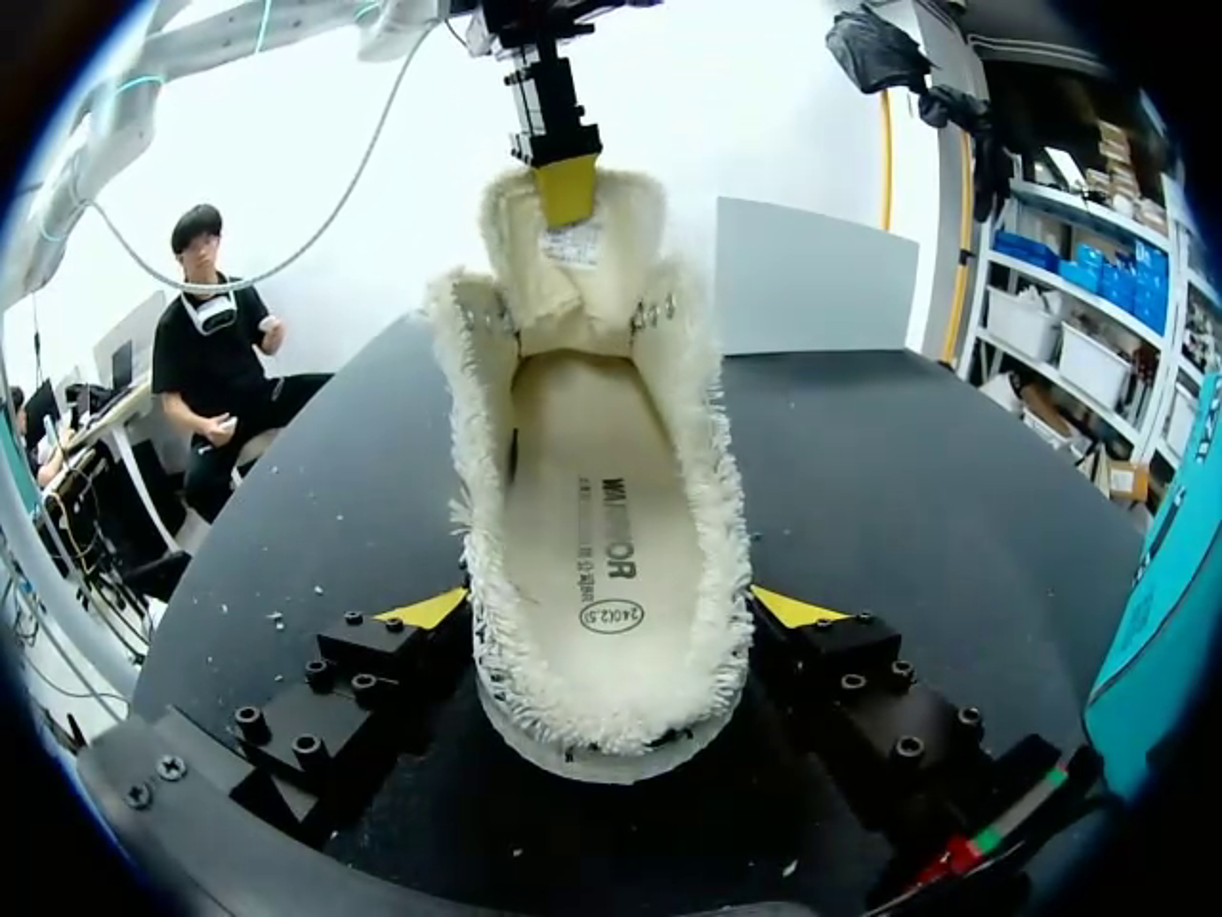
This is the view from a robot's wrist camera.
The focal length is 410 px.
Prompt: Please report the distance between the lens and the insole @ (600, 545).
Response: 4.8 inches

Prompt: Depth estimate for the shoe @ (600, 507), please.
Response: 5.1 inches

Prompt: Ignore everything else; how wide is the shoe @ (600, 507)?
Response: 2.8 inches

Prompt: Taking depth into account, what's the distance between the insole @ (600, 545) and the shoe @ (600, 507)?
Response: 0.5 inches

